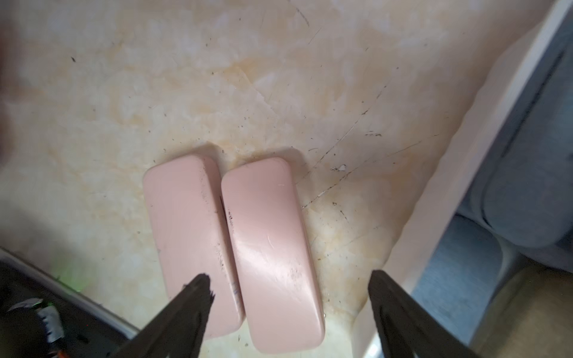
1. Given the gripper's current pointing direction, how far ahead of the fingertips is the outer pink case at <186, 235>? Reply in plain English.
For the fingertips to be even with the outer pink case at <186, 235>, the arm must advance 0.085 m.
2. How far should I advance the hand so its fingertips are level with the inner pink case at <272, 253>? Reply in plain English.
For the fingertips to be even with the inner pink case at <272, 253>, the arm must advance 0.073 m.
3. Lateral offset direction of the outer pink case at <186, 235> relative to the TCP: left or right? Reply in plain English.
With the gripper as reference, the outer pink case at <186, 235> sits to the left.
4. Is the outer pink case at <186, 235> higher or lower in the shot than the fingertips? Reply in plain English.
The outer pink case at <186, 235> is higher in the shot.
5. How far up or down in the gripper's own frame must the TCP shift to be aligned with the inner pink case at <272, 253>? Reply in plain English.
The gripper's vertical error to the inner pink case at <272, 253>, expressed in its own frame, is 0.053 m down.
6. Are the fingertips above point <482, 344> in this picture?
Yes.
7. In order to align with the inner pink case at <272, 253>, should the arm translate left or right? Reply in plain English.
In this image, the inner pink case at <272, 253> sits on the gripper's left.
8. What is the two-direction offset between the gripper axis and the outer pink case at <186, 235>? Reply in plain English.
To line the gripper up with the outer pink case at <186, 235> in its own frame, it should move 0.098 m left and 0.045 m down.
